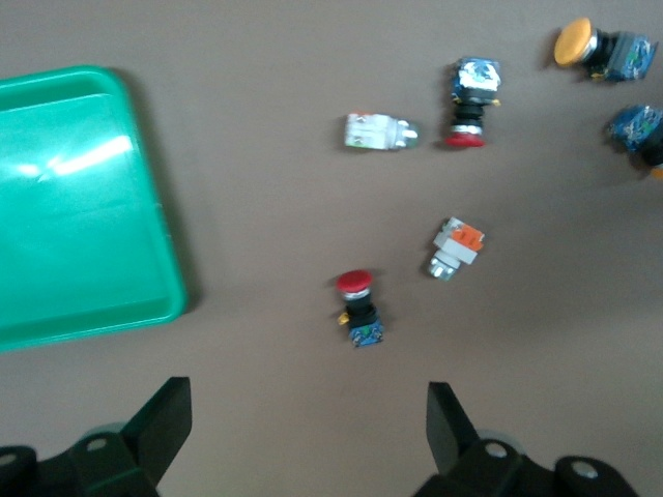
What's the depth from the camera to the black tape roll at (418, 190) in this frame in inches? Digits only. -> No black tape roll in this image
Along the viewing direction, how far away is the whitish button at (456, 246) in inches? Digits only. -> 16.0
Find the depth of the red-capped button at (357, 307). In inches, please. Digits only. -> 16.6
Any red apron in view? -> No
